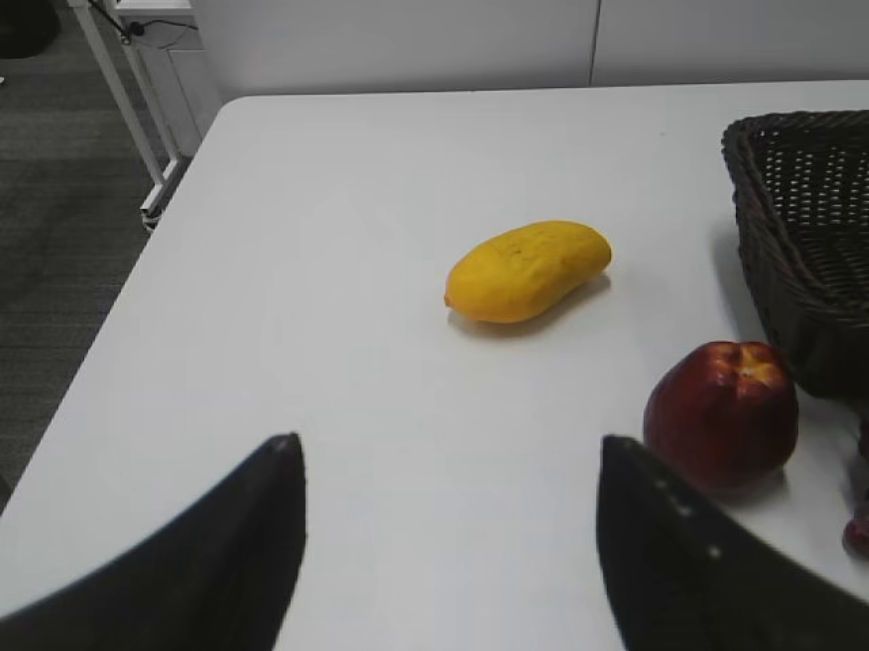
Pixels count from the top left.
Name the object, the mango or the dark red apple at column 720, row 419, that is farther from the gripper's fingertips.
Answer:
The mango.
Which horizontal direction does the mango take toward the basket at column 797, row 166 in this image, right or left?
Answer:
Right.
Measured from the basket at column 797, row 166, is the mango up or down in the camera frame?
Answer:
Down.
